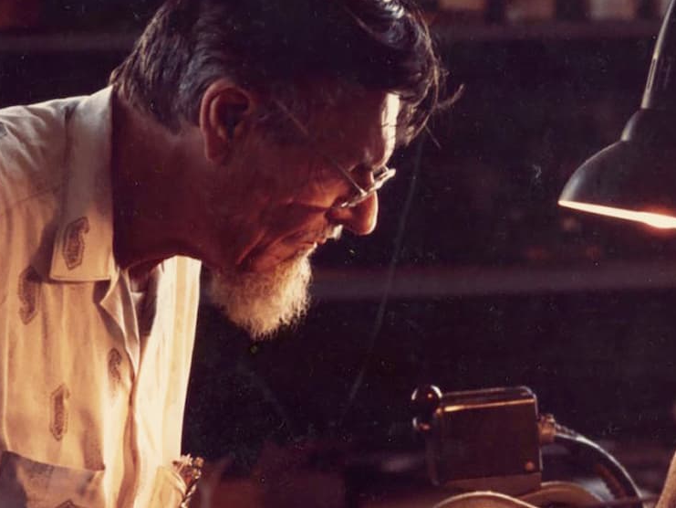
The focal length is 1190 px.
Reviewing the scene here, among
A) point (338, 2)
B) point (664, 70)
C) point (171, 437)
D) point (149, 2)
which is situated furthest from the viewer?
point (149, 2)

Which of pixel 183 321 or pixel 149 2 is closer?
pixel 183 321

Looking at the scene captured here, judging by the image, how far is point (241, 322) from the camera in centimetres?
171

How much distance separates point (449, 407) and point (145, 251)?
448 mm

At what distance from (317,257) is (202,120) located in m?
1.15

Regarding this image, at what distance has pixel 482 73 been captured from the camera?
2.51 meters

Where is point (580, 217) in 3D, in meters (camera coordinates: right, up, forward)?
(0.50, 0.07, 2.46)

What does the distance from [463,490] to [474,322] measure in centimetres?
141

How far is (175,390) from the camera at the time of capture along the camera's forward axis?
160 cm

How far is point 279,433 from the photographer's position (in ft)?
8.19

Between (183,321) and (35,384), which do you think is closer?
(35,384)

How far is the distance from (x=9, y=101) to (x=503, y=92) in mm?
1017

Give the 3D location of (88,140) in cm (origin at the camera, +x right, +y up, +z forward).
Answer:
(-29, 13, 137)

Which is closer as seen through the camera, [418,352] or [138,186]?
[138,186]

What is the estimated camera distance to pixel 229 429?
8.25 ft

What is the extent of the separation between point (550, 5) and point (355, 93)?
1190 millimetres

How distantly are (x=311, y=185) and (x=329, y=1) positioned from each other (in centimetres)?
21

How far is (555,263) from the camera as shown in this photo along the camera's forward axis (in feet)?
8.06

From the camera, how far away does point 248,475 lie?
2.46 metres

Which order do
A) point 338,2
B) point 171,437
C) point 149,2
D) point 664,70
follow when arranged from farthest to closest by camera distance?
point 149,2, point 171,437, point 338,2, point 664,70

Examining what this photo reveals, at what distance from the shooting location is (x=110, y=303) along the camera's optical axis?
138 centimetres

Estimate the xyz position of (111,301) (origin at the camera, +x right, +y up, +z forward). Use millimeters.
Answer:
(-263, -56, 1386)

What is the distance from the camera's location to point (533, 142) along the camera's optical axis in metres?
2.52
